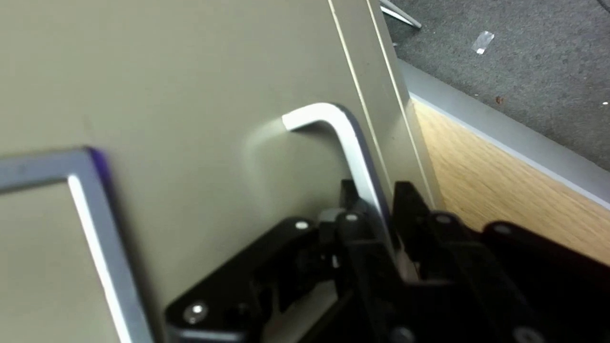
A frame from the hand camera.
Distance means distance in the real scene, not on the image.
Prompt: distance pixel (101, 286) and pixel (299, 182)
Roughly is fine.
Response: 90 mm

Prompt: Is pixel (467, 198) nearer to the point the photo was taken from than pixel (299, 182)?
Response: no

Prompt: How far off is pixel (556, 178) from whoever took this picture? Roughly is fine.
Response: 312 mm

Prompt: Pixel (474, 90) and pixel (464, 135): which is further from the camera?
Response: pixel (474, 90)

Prompt: How much distance separates the camera from pixel (101, 286)? Roughly is fine.
Response: 86 mm

